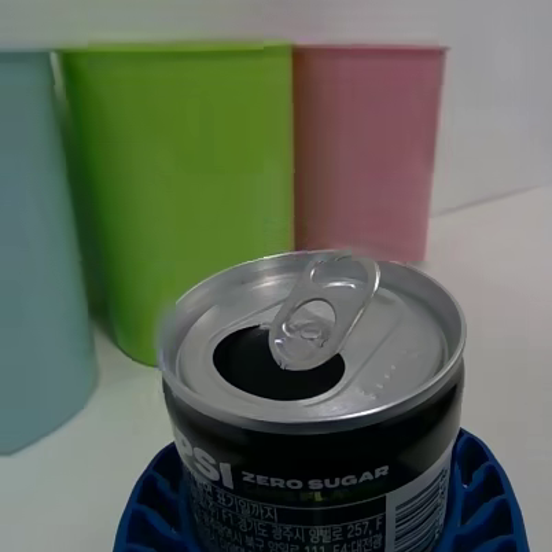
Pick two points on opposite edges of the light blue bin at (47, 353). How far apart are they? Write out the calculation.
Actual size ≈ 22.0 cm
Edge pixels: (48, 58), (48, 433)
Size in pixels = 433 − 58 = 375 px
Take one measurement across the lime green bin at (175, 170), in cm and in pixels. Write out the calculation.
Actual size ≈ 13.9 cm
Edge pixels: (90, 205), (292, 200)
Size in pixels = √((292 − 90)² + (205 − 200)²) = 202 px
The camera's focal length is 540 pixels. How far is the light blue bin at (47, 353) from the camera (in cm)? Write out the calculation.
Depth = focal length × actual size ÷ size in pixels = 540 × 22.0 ÷ 375 = 31.7 cm
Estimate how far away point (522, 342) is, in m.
0.436
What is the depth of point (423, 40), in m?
0.617
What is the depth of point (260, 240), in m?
0.378
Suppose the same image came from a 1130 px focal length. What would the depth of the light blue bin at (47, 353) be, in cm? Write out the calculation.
Depth = focal length × actual size ÷ size in pixels = 1130 × 22.0 ÷ 375 = 66.3 cm
